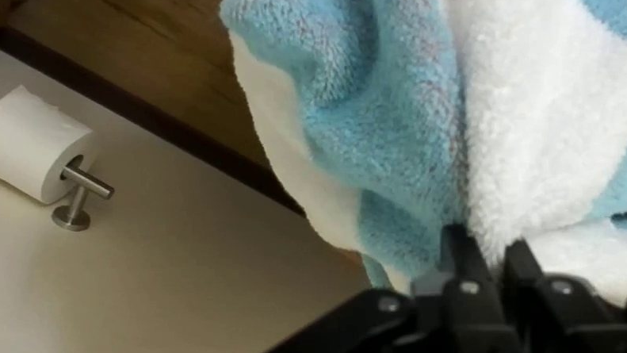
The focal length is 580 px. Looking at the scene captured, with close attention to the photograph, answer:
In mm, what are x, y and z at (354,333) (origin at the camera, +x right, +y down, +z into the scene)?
(8, 30, 109)

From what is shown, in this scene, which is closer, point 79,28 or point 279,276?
point 279,276

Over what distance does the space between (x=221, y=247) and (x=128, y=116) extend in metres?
0.413

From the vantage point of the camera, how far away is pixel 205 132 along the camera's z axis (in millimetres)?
1325

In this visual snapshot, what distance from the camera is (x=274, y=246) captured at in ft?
3.603

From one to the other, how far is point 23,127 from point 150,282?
258mm

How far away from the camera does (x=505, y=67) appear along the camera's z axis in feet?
0.483

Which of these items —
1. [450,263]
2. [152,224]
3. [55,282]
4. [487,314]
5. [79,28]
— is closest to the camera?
[487,314]

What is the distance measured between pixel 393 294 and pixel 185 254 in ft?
2.800

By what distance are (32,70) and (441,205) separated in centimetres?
123.7

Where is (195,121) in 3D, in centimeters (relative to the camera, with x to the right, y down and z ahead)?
(-25.4, -11.8, 132.3)

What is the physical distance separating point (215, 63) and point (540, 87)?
1184 millimetres

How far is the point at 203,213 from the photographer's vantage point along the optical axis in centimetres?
107.6

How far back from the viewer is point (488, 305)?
117mm

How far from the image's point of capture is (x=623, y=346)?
0.092 meters

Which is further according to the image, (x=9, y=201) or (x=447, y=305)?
(x=9, y=201)

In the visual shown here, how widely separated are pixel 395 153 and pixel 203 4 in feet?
3.852

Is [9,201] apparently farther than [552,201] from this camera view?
Yes

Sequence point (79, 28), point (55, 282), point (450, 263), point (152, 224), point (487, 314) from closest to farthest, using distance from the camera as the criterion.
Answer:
point (487, 314) < point (450, 263) < point (55, 282) < point (152, 224) < point (79, 28)

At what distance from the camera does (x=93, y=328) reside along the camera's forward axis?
2.376 feet

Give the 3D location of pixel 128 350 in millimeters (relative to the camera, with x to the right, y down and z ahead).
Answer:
(-221, 210, 718)

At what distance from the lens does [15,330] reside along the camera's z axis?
2.204 feet

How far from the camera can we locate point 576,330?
101 millimetres
